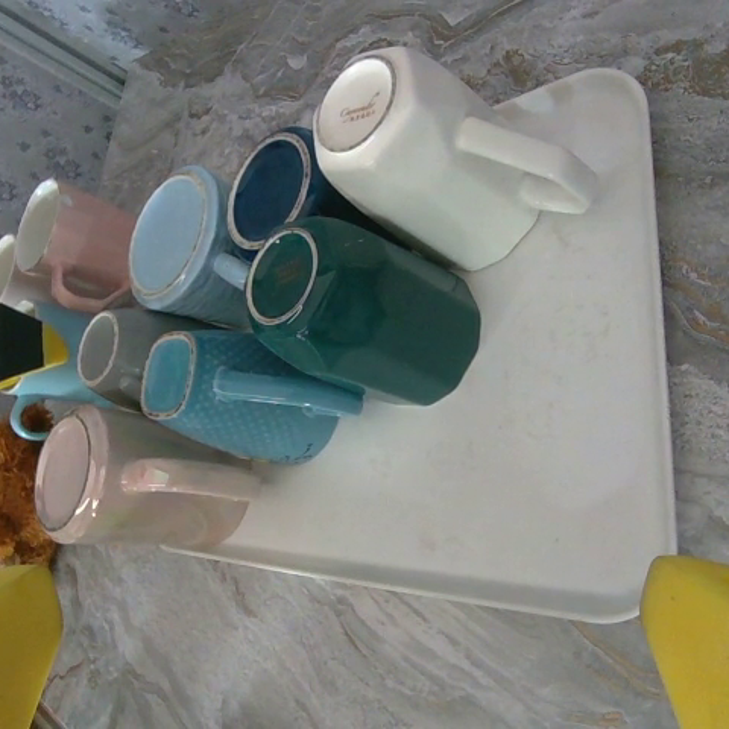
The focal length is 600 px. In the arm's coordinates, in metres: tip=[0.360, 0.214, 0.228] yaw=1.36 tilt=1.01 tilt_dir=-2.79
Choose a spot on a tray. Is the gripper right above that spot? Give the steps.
Tray: at (541, 457)
Spot straight below the gripper: (680, 581)
Error right in the image: about -0.050 m
Error up in the image: about 0.059 m
Image right, in the arm's axes = (cos(yaw), sin(yaw)) = (cos(1.36), sin(1.36)) = (0.209, 0.978)
Image up, in the arm's axes = (-sin(yaw), cos(yaw)) = (-0.978, 0.209)
Move = error right * image right + error up * image up = -0.050 * (0.209, 0.978) + 0.059 * (-0.978, 0.209) = (-0.068, -0.037) m
New position = tip + move = (0.360, 0.214) + (-0.068, -0.037) = (0.292, 0.177) m
Distance to move = sqrt((-0.068)^2 + (-0.037)^2) = 0.077 m
Lined up (within 0.02 m)? 0.077 >= 0.02, so no
